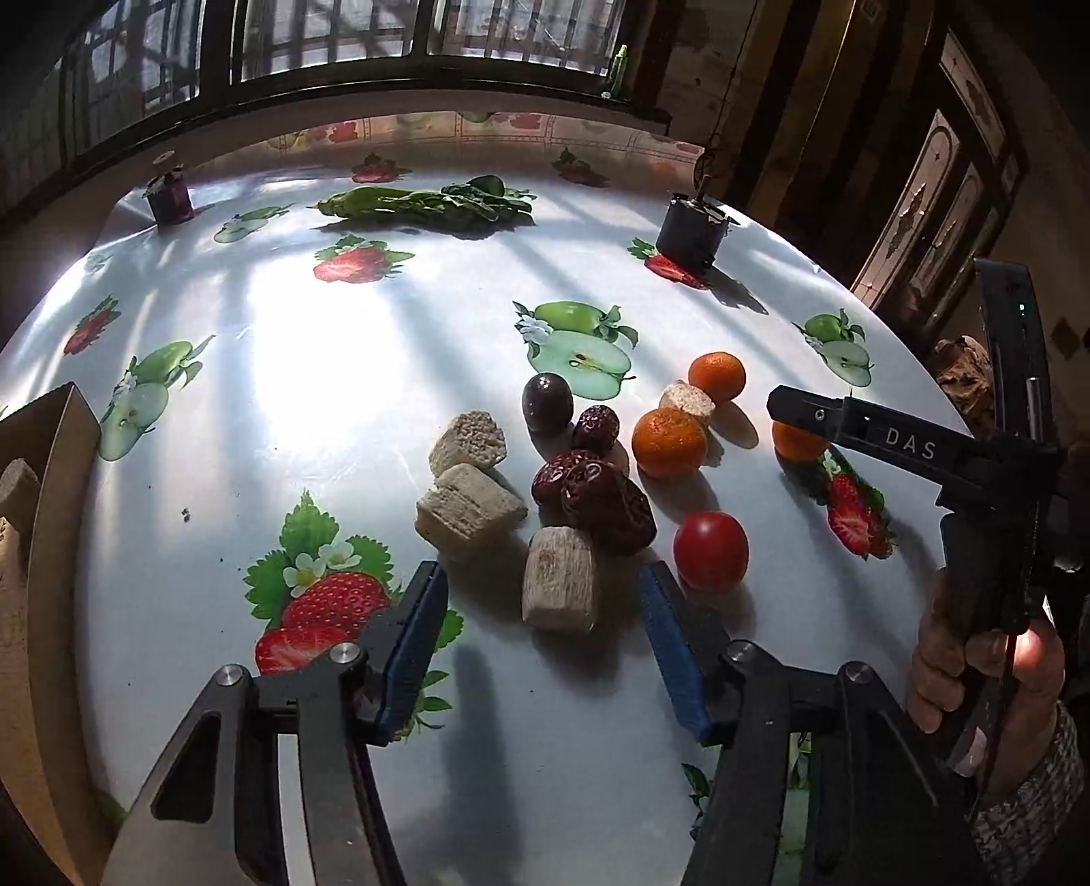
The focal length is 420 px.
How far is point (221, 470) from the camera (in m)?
0.143
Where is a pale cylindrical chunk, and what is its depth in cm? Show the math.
Position in the image: (562, 573)
Edges: (560, 526), (560, 630)
Size in the image = 630 - 526 = 104 px
Actual size: about 3.3 cm
Depth = focal length * actual size / size in the image = 420 * 3.3 / 104 = 13.3 cm
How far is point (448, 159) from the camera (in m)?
0.432
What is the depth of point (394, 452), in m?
0.166
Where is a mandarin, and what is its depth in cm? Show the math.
Position in the image: (667, 438)
Edges: (661, 407), (674, 476)
Size in the image = sqrt((674 - 661)^2 + (476 - 407)^2) = 70 px
Actual size: about 3.0 cm
Depth = focal length * actual size / size in the image = 420 * 3.0 / 70 = 18.0 cm
